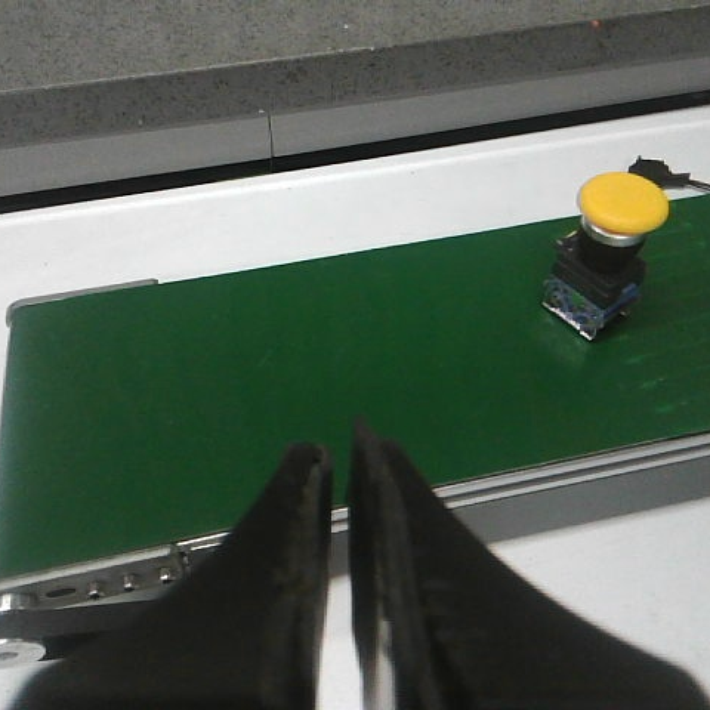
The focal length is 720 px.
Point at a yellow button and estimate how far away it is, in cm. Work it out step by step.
Location: (623, 203)
Opposite edges: (579, 203), (667, 203)
Size in pixels = 667 - 579 = 88 px
True size ~ 3.5 cm
Depth = focal length * true size / size in pixels = 720 * 3.5 / 88 = 28.6 cm
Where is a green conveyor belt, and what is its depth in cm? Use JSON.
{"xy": [156, 400], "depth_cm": 34.5}
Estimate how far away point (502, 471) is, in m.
0.318
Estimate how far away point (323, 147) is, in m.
0.562
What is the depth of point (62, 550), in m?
0.297
